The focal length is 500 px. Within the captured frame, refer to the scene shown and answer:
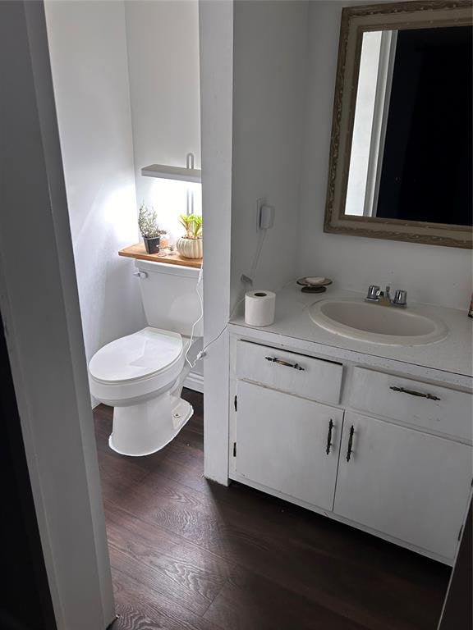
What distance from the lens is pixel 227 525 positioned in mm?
1973

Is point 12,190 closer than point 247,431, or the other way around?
point 12,190

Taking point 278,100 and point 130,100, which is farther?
point 130,100

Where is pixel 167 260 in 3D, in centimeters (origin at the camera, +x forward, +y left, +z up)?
(242, 33, 26)

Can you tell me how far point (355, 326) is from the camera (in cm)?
204

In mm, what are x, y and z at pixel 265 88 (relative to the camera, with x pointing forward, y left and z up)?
(1771, -103, 799)

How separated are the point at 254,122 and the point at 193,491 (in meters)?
1.50

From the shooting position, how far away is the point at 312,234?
2.23 metres

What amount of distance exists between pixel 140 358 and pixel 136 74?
1378mm

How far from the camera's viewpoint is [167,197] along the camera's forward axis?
2.59 metres

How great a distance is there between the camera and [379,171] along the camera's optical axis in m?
2.00

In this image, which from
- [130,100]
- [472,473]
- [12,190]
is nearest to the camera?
[12,190]

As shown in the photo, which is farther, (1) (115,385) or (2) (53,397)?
(1) (115,385)

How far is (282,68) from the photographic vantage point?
6.08 ft

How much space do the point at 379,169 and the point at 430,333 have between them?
0.69 metres

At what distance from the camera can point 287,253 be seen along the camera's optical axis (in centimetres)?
221

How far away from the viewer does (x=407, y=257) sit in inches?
80.4

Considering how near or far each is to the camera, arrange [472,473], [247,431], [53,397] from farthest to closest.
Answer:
[247,431]
[472,473]
[53,397]

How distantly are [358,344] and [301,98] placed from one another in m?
1.05

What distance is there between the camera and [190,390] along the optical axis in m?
2.92

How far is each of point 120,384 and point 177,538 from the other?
66cm

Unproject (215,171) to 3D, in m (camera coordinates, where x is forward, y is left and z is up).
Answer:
(1.72, 0.07, 0.49)

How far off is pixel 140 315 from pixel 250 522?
139 centimetres
